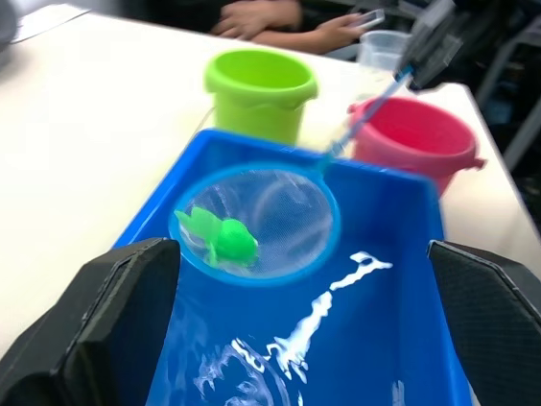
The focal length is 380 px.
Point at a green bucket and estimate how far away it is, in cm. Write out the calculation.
Position in the image: (261, 90)
Edges: (204, 80), (305, 104)
Span in the image = sqrt((305 - 204)^2 + (104 - 80)^2) = 104 px
Actual span: about 9.5 cm
Distance = focal length * actual span / span in the image = 380 * 9.5 / 104 = 34.7 cm
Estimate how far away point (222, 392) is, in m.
0.204
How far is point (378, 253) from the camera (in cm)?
29.7
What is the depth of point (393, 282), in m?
0.275
